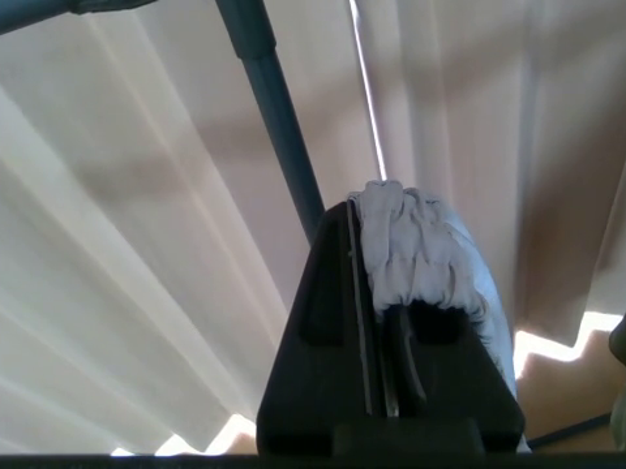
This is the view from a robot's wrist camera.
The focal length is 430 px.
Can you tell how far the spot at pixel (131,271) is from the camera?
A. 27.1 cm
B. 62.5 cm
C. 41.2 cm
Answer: B
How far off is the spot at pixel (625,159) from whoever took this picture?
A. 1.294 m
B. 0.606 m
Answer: B
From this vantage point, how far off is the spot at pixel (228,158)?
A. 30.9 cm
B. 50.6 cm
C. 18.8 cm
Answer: B
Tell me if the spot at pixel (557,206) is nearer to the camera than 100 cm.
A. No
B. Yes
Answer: B
